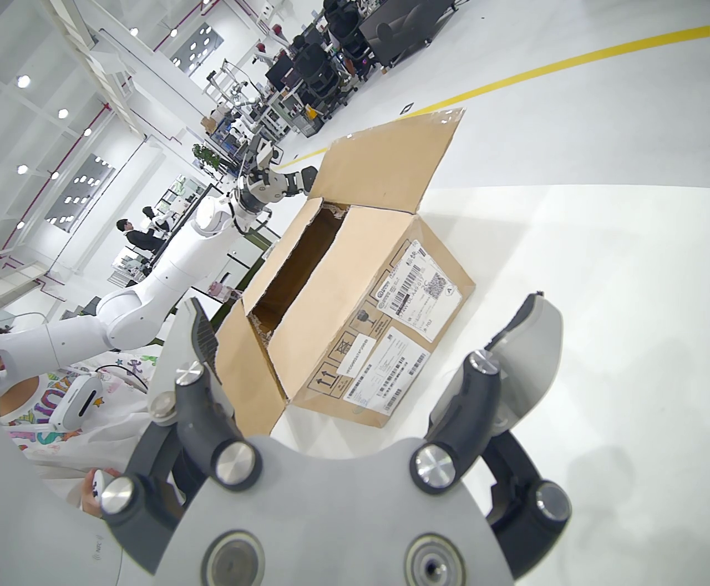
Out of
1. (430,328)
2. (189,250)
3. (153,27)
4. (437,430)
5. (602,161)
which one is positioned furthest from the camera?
(153,27)

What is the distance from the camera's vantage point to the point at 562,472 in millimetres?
211

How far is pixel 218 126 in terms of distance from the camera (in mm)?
5370

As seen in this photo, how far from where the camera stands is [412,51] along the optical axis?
11.106ft

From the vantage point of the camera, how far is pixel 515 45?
5.869 ft

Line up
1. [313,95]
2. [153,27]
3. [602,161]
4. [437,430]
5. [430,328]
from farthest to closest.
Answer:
[153,27] > [313,95] > [602,161] > [430,328] > [437,430]

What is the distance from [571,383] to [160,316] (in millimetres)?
749

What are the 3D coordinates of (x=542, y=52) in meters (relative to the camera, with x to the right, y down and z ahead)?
(1.258, -1.457, 1.530)

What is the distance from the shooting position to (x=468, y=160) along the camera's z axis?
60.11 inches

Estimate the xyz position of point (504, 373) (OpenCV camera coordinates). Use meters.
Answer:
(0.046, 0.027, 0.075)

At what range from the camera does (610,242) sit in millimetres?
266

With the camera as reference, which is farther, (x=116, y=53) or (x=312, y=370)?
(x=116, y=53)

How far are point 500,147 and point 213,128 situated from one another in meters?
5.929

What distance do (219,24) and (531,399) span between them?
8.289 m

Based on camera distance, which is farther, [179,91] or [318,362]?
[179,91]

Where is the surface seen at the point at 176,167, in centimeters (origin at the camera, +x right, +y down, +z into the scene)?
(-387.5, -257.6, 589.9)

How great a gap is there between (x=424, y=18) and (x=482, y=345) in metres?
4.019

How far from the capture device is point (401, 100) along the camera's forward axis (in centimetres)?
273.5

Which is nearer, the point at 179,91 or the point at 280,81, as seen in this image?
the point at 280,81

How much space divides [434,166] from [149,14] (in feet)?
26.188

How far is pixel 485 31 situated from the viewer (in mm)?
2272

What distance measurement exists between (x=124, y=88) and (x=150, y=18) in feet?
4.946

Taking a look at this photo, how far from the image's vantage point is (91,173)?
5.481 meters
